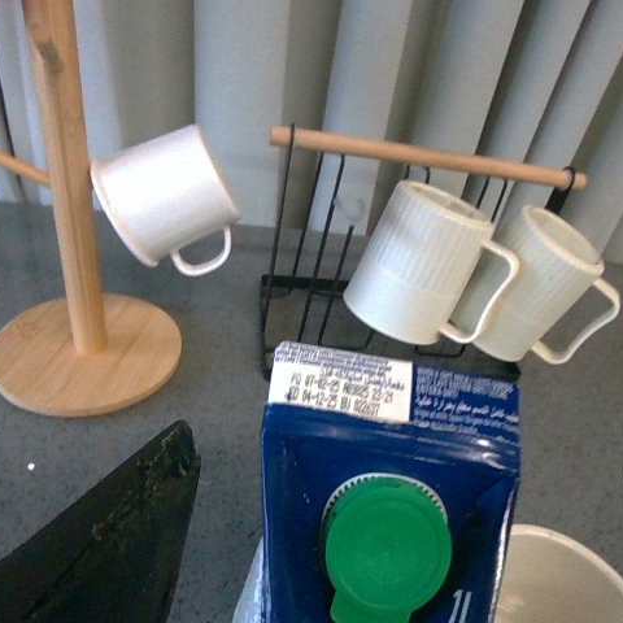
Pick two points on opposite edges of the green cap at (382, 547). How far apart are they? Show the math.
True size ~ 3.1 cm
Endpoints: (318, 547), (452, 547)
Apparent size = 452 - 318 = 134 px
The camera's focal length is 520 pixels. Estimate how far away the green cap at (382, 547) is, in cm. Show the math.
Distance = focal length * true size / apparent size = 520 * 3.1 / 134 = 12.0 cm
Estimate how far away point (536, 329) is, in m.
0.38
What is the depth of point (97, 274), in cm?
34.3
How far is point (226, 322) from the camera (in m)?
0.45
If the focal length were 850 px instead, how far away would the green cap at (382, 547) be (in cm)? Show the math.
Distance = focal length * true size / apparent size = 850 * 3.1 / 134 = 19.7 cm
